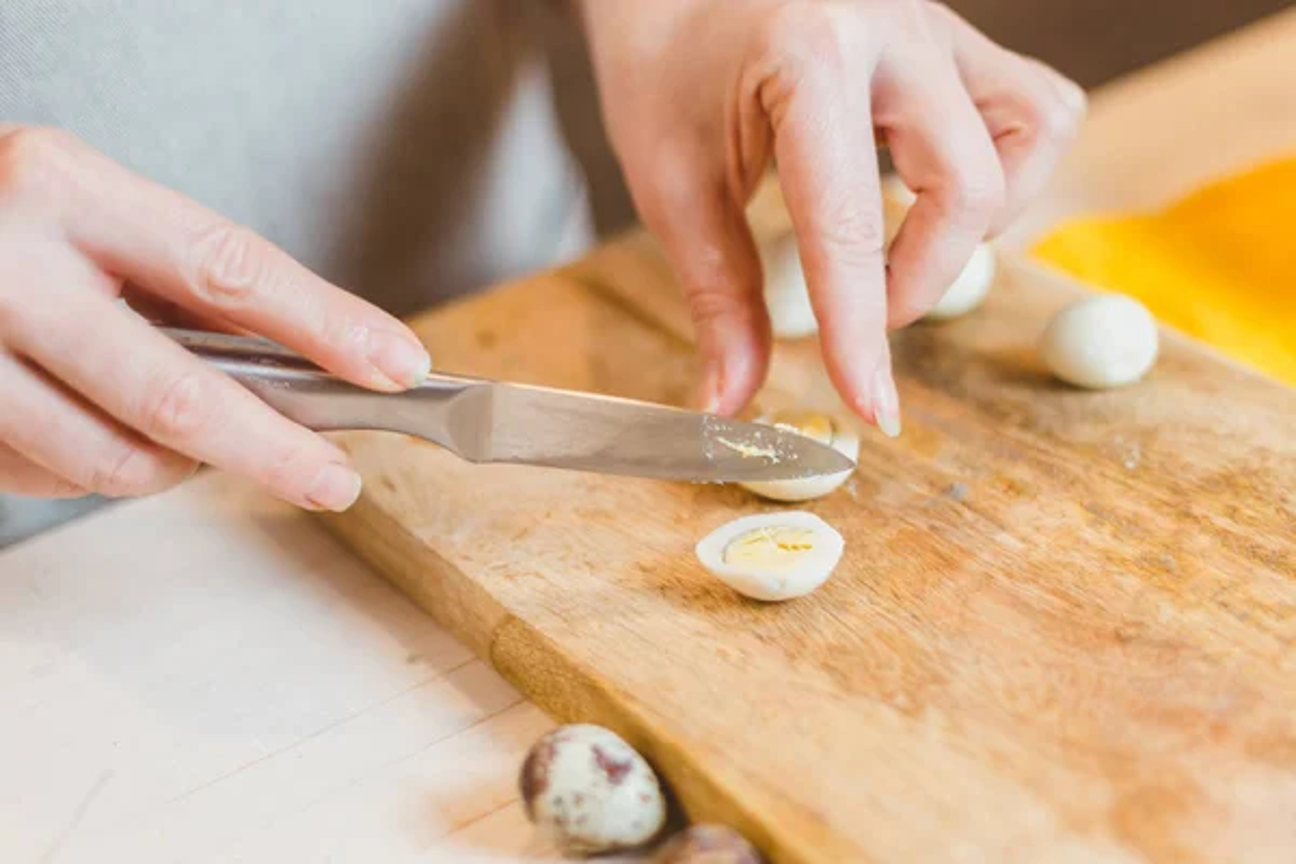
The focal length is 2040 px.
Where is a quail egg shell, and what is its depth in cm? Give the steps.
Location: (590, 791)
Edges: (528, 754), (659, 830)
Span in pixels = sqrt((659 - 528)^2 + (830 - 754)^2) = 151 px
Physical span ≈ 2.8 cm
Distance from the camera = focal length * physical span / span in pixels = 2040 * 2.8 / 151 = 37.8 cm
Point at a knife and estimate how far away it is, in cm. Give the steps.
Location: (521, 417)
Edges: (165, 333), (845, 469)
Span in pixels = sqrt((845 - 165)^2 + (469 - 333)^2) = 693 px
Physical span ≈ 14.4 cm
Distance from the camera = focal length * physical span / span in pixels = 2040 * 14.4 / 693 = 42.4 cm
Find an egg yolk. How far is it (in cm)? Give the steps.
Location: (770, 547)
Edges: (724, 556), (813, 543)
Span in pixels = sqrt((813 - 724)^2 + (556 - 543)^2) = 90 px
Physical span ≈ 1.9 cm
Distance from the camera = focal length * physical span / span in pixels = 2040 * 1.9 / 90 = 43.1 cm
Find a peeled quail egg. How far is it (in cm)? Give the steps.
Location: (772, 554)
Edges: (698, 558), (843, 549)
Span in pixels = sqrt((843 - 698)^2 + (558 - 549)^2) = 145 px
Physical span ≈ 3.0 cm
Distance from the camera = focal length * physical span / span in pixels = 2040 * 3.0 / 145 = 42.2 cm
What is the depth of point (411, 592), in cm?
45.1
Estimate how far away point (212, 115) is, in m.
0.50
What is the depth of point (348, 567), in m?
0.47
